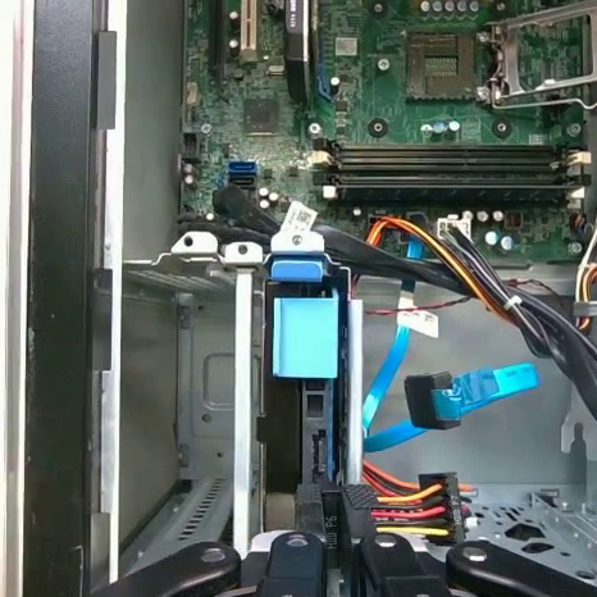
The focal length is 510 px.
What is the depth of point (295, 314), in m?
0.167
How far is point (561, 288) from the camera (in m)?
0.309
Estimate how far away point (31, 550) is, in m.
0.151
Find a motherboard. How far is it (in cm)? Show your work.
Position in the image: (349, 108)
Endpoints: (183, 133), (583, 133)
Size in the image = 583 - 183 = 400 px
Physical size ≈ 24.0 cm
Distance = focal length · physical size / size in the image = 510 · 24.0 / 400 = 30.6 cm
